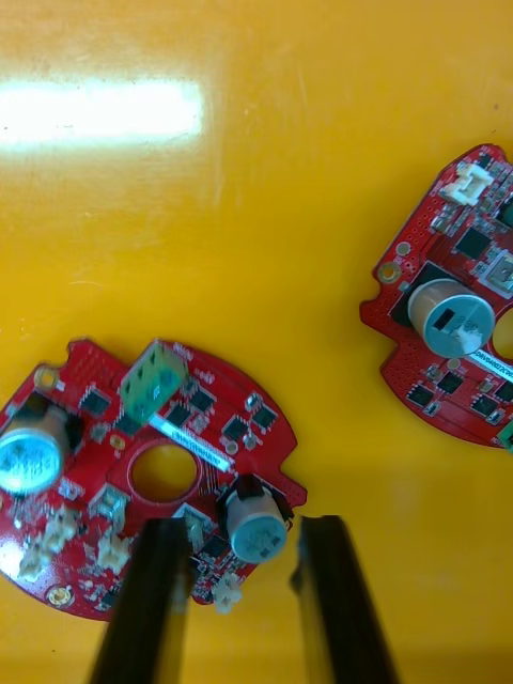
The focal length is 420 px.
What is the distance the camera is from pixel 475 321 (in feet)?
0.308

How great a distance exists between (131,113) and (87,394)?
7.4 cm

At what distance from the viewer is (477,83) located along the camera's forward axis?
0.101 m

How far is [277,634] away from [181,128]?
167mm

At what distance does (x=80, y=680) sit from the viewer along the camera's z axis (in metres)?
0.153

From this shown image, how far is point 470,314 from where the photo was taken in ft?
0.307

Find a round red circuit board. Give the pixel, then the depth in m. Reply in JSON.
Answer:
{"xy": [106, 471], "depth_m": 0.121}

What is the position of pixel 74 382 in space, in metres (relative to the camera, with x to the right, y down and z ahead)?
(-0.047, 0.014, 0.116)

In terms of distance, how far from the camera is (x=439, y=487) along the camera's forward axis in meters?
0.133

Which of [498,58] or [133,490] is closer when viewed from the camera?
[498,58]

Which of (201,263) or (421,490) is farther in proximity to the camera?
(421,490)

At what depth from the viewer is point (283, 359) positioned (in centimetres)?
12.0

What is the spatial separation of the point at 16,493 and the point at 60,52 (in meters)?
0.117

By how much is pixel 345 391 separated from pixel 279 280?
0.126 ft

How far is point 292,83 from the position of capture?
0.100m

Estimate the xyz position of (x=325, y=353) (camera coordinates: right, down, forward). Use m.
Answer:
(0.022, 0.006, 0.119)

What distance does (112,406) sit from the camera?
11.8cm
